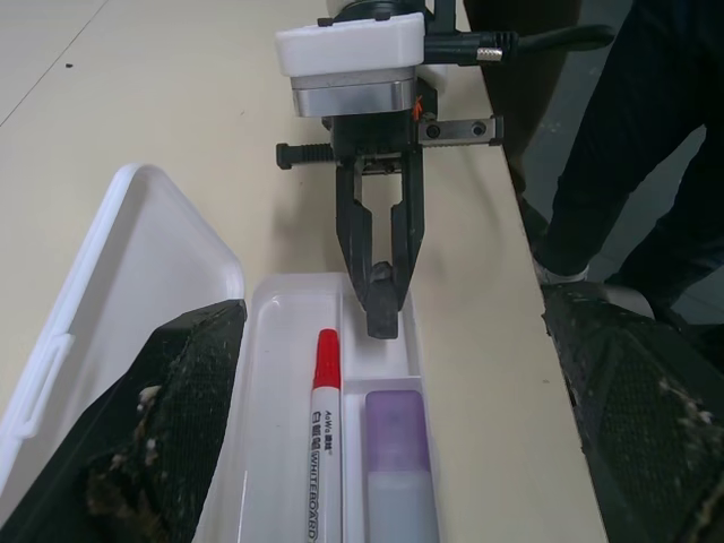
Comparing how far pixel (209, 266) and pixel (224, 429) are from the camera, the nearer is pixel (224, 429).
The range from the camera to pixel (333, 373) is 8.3 inches.
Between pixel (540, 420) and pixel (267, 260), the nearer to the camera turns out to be pixel (540, 420).
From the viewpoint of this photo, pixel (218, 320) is 3.4 inches away.
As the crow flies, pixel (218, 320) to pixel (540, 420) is 7.0 inches.
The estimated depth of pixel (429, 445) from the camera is 7.4 inches.
